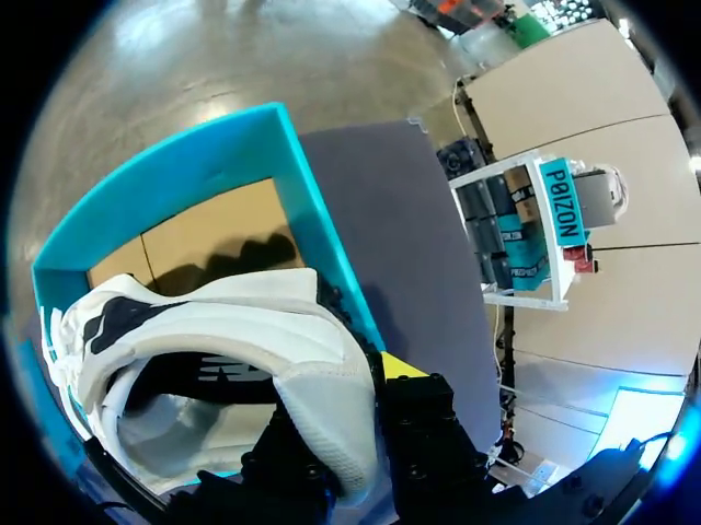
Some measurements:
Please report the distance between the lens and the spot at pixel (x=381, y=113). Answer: 1.286 meters
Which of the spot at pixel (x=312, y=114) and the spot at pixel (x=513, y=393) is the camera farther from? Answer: The spot at pixel (x=513, y=393)
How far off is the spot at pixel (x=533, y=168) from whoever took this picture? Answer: 0.781 meters
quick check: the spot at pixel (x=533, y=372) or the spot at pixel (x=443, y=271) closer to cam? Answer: The spot at pixel (x=443, y=271)
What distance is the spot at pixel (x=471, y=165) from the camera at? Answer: 1.176 meters
